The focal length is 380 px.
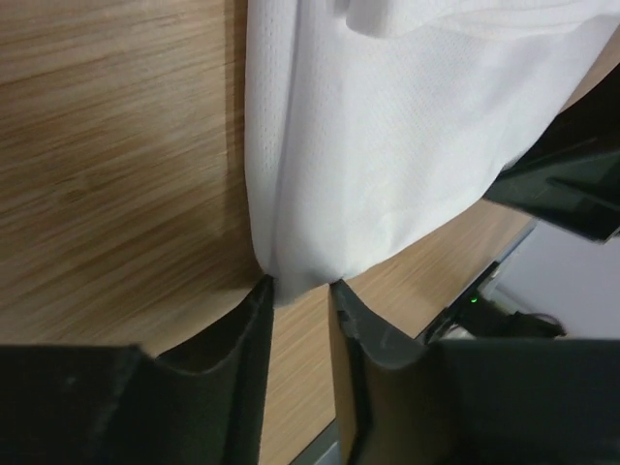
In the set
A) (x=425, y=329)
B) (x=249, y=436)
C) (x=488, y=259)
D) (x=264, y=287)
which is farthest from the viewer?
(x=488, y=259)

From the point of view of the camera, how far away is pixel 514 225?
0.585 meters

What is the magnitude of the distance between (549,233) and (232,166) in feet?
2.771

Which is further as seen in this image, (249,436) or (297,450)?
(297,450)

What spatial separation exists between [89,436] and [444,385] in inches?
1.23

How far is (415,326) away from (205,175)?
434 mm

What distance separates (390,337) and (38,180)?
7.8cm

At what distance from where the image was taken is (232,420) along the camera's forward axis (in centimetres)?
6.4

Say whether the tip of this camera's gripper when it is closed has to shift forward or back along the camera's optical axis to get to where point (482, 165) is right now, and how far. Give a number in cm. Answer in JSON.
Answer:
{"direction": "forward", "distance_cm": 3.9}

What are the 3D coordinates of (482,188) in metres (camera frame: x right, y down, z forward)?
(0.095, -0.025, 0.208)

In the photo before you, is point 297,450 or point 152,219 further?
point 297,450

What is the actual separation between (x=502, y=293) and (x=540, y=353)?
0.994m

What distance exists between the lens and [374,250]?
6.62 inches

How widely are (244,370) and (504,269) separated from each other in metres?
0.827

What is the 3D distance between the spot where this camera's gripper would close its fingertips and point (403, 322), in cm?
29.0

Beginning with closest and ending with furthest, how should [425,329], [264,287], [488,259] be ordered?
1. [264,287]
2. [425,329]
3. [488,259]

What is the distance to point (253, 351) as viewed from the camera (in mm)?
88

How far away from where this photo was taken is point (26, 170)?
0.223 feet

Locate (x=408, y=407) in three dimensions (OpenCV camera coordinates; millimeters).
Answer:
(13, 22, 49)

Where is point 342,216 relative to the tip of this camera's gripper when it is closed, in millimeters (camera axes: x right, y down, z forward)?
(15, -25, -14)

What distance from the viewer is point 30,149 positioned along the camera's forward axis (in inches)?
2.62

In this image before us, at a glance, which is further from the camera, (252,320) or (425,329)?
(425,329)

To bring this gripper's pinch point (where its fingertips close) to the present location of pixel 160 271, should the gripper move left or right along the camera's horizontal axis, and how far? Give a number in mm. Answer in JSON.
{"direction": "left", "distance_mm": 39}

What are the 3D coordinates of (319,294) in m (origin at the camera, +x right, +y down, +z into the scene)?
(0.004, 0.031, 0.199)

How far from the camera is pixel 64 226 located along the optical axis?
7.9 centimetres

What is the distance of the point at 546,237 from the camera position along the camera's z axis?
78.2 centimetres

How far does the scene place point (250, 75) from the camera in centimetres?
8.8
